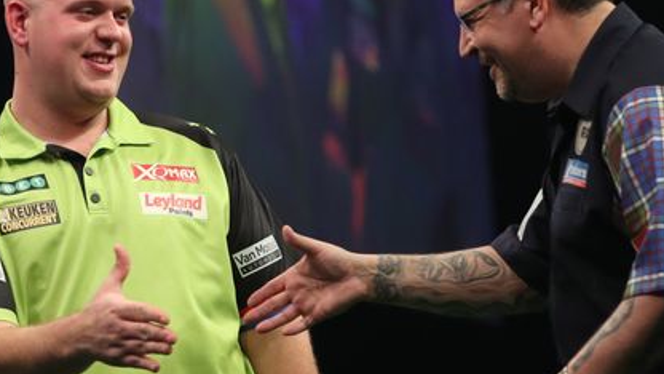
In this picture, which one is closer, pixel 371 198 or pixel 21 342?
pixel 21 342

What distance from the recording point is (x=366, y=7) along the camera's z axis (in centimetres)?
1047

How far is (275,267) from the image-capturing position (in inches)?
236

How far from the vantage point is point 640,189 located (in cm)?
493

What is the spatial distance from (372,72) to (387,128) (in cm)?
17

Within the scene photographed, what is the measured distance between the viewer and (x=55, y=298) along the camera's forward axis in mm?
5600

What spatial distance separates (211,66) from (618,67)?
432 cm

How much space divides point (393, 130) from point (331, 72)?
34cm

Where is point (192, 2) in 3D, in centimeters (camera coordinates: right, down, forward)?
(-36, -48, 943)

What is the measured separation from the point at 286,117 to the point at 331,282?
4.16 m

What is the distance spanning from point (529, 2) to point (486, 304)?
64 cm

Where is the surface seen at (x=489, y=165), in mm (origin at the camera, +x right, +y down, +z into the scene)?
(465, -64, 10757)

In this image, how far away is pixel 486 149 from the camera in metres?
10.8

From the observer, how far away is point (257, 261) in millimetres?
5966

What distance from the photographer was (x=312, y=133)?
33.1 ft

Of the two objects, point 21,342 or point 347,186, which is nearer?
point 21,342

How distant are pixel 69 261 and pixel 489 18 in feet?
2.46

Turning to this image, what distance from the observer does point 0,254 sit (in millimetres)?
5584

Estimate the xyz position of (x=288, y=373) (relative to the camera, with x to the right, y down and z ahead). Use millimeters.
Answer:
(-72, 303, 5936)

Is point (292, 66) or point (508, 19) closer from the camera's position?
point (508, 19)

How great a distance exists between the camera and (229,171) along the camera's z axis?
6.05m
